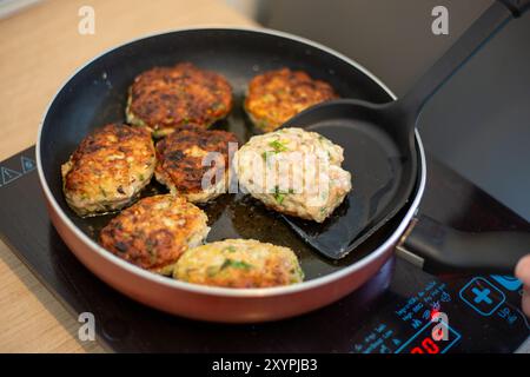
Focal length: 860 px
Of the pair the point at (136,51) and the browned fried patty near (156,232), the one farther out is the point at (136,51).
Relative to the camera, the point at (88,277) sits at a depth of 589mm.
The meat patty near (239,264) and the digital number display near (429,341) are 139mm apart.
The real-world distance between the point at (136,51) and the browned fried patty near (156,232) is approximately 194mm.
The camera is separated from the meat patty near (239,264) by 564mm.
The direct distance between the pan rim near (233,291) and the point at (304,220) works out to 130mm.
